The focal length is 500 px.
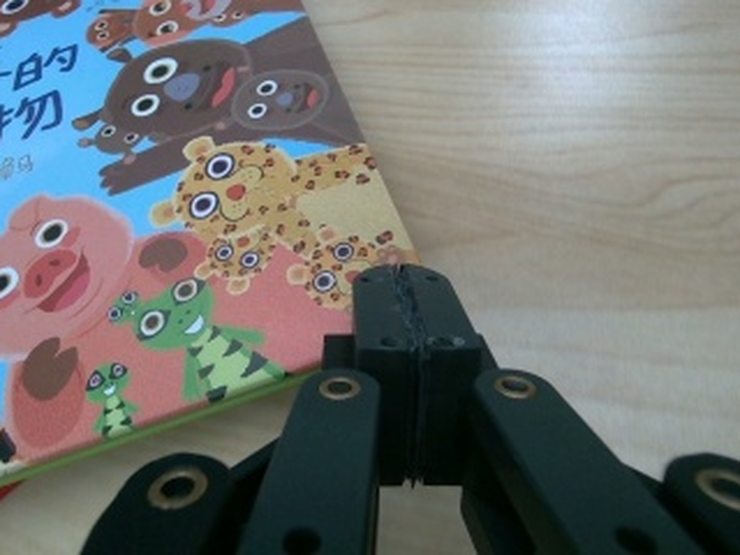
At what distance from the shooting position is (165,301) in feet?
0.36

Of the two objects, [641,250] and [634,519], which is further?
[641,250]

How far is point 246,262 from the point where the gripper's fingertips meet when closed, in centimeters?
3.4

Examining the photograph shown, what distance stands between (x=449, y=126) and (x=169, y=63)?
0.10m

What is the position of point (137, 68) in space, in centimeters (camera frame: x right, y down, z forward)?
(-7.9, -7.2, 16.9)

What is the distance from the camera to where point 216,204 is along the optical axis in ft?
0.41

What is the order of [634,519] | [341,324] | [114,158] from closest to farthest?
[634,519] < [341,324] < [114,158]

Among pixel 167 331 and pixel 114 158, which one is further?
pixel 114 158

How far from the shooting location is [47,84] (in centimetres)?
17.2

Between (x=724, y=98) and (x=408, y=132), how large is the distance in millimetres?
96

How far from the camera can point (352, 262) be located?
0.11 metres

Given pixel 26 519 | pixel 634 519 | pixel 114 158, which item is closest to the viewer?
pixel 634 519

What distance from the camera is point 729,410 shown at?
114mm

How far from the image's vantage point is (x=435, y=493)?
0.11m

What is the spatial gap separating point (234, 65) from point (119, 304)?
0.09 meters

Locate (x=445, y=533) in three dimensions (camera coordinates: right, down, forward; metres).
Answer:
(0.016, 0.054, 0.107)

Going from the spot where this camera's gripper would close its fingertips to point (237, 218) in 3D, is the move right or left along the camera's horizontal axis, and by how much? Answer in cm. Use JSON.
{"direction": "left", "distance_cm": 3.7}

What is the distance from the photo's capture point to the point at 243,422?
0.12m

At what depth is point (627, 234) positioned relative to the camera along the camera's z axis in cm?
13.8

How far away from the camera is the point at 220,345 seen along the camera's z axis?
97 millimetres

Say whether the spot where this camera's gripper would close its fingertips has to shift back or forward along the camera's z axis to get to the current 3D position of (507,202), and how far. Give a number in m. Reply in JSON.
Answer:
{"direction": "forward", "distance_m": 0.036}

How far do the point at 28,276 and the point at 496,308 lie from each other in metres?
0.12

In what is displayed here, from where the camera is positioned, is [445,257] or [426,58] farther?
[426,58]

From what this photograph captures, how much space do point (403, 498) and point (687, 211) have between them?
10.7 cm

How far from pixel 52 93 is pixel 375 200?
0.13 meters

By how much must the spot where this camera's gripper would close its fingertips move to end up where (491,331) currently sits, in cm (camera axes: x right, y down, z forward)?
(2.6, 0.7, 1.7)

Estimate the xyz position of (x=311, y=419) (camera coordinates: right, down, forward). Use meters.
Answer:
(-0.007, 0.018, 0.062)
